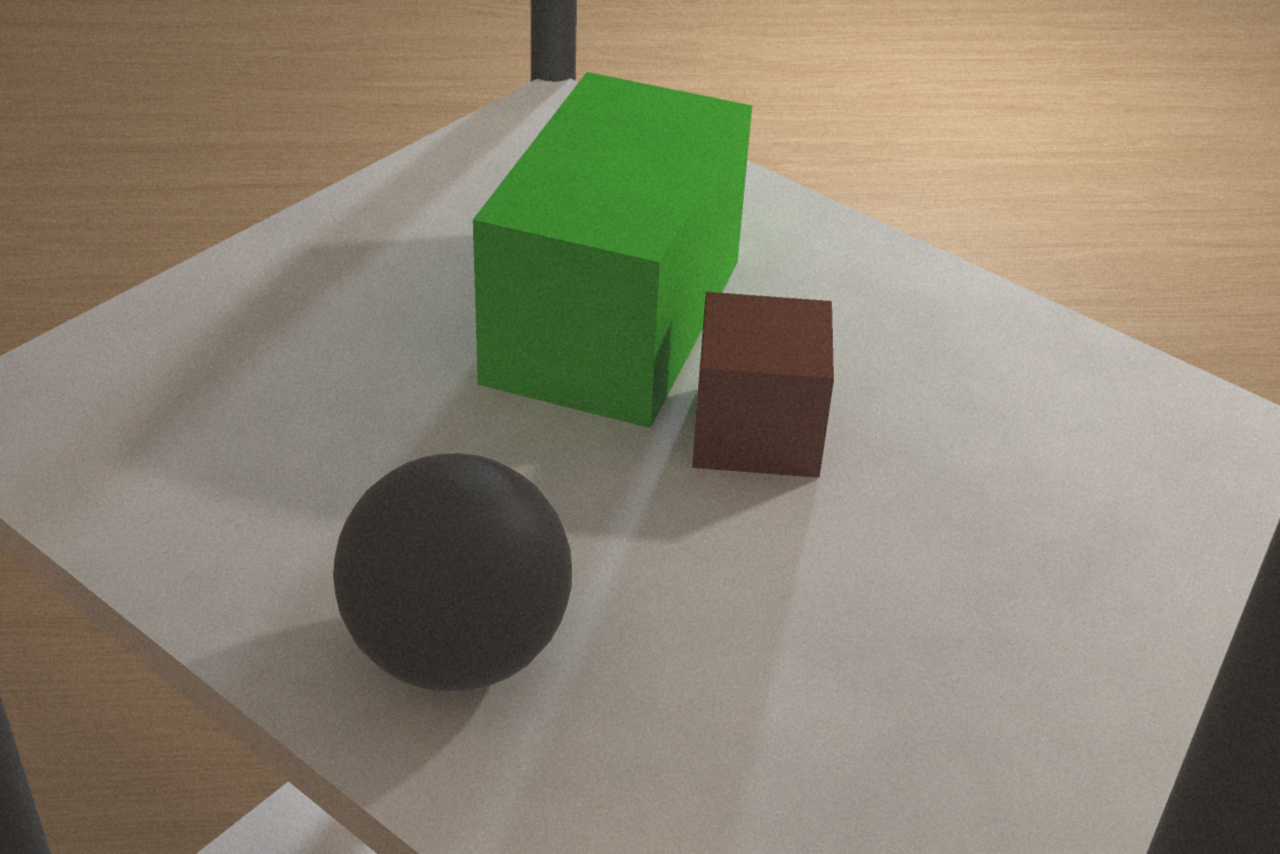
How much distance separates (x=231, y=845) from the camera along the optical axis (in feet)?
2.30

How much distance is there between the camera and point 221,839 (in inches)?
27.65

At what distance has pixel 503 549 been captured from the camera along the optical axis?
1.230 feet

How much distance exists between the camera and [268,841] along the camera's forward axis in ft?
2.30

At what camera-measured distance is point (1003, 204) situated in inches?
44.50

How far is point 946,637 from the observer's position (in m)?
0.43

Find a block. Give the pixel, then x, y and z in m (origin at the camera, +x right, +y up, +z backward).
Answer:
(764, 384), at (0.034, 0.012, -0.451)

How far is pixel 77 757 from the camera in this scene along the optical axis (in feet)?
2.46

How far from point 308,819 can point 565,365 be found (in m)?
0.32

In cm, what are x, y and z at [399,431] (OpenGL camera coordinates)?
(-6.9, -0.1, -48.0)

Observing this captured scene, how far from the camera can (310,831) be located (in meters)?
0.71

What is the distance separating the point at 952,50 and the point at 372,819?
1039 mm

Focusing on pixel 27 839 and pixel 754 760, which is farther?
pixel 27 839

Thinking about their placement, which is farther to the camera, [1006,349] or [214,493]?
[1006,349]

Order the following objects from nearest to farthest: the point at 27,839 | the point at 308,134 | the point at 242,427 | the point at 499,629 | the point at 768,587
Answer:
the point at 499,629 → the point at 768,587 → the point at 242,427 → the point at 27,839 → the point at 308,134

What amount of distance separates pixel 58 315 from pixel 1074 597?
28.77 inches

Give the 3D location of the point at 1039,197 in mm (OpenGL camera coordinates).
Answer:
(273, 157, -1139)

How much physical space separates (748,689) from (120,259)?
74.1cm
